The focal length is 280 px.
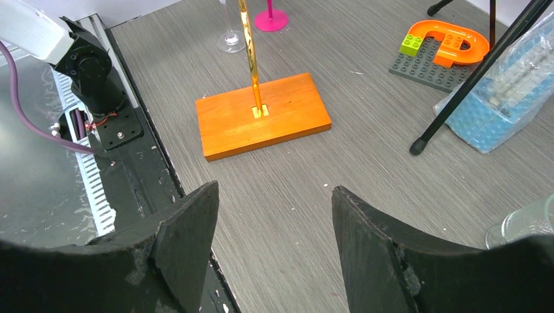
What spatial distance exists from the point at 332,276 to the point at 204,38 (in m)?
0.534

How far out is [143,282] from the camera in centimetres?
6.8

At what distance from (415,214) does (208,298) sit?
0.307 metres

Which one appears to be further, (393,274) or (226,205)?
(226,205)

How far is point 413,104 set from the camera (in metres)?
0.493

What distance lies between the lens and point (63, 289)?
0.047 metres

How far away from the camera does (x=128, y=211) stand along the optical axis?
0.427 meters

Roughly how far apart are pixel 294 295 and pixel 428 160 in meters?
0.287

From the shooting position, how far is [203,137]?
46.4cm

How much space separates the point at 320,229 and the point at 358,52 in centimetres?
36.5

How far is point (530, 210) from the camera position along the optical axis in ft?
1.027

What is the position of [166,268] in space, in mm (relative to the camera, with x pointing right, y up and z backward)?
(-33, -33, -82)

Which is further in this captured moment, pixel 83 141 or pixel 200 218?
pixel 83 141

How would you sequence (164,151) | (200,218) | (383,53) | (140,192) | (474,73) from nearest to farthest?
(200,218), (474,73), (140,192), (164,151), (383,53)

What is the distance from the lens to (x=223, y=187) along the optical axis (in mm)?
441

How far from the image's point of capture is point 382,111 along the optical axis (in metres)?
0.490

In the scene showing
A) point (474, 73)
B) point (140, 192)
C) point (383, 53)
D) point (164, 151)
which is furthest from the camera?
point (383, 53)

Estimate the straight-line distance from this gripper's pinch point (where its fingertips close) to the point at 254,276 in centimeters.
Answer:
26.9

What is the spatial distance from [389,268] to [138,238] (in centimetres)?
6.6

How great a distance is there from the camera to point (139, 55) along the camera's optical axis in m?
0.599

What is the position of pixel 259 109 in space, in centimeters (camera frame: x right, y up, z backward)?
(-3.3, 8.0, -47.0)

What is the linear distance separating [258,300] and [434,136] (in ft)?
1.211

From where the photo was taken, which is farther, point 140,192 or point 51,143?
point 51,143

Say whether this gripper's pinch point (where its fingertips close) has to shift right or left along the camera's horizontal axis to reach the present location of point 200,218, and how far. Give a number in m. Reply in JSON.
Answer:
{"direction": "left", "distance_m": 0.029}

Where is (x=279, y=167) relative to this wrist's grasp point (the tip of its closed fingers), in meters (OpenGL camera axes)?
(0.005, 0.000, -0.301)

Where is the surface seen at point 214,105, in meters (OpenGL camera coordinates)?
(-0.112, 0.091, -0.493)

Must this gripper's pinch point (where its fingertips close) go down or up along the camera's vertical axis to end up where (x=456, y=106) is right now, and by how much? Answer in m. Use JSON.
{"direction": "up", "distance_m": 0.088}
